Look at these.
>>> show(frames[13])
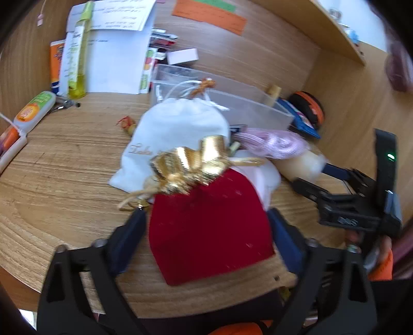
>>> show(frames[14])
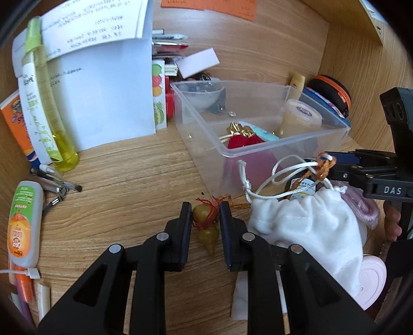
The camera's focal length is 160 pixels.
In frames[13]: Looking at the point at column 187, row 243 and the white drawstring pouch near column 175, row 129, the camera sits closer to the point at column 187, row 243.
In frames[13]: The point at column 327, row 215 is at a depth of 11.8 cm.
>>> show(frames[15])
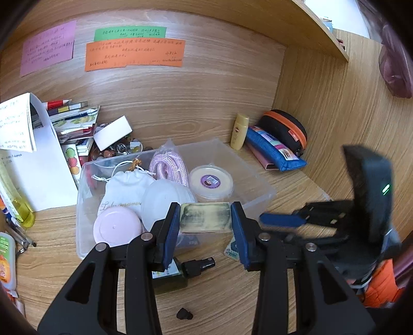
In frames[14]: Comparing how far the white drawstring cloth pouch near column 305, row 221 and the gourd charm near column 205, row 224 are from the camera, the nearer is the white drawstring cloth pouch.
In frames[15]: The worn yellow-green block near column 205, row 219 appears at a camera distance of 11.4 cm.
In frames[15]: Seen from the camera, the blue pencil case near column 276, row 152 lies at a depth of 35.7 cm.
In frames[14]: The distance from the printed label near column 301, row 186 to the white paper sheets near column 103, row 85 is 25.5 cm.
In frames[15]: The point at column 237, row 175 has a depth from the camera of 27.9 cm.
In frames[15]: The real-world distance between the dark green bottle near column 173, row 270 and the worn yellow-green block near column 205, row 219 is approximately 8.3 cm.
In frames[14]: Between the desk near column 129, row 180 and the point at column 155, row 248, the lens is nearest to the point at column 155, row 248.
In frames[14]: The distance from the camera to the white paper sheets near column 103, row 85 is 15.0 cm.
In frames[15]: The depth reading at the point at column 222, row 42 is 28.9 cm.
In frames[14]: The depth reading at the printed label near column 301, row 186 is 13.5 cm.
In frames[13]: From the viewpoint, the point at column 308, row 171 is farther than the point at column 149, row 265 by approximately 8.8 cm.
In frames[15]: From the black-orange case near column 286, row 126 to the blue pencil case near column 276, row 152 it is 8.6 cm.
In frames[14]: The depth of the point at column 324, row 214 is 7.5 cm.
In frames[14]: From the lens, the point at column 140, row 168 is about 18.1 cm away.
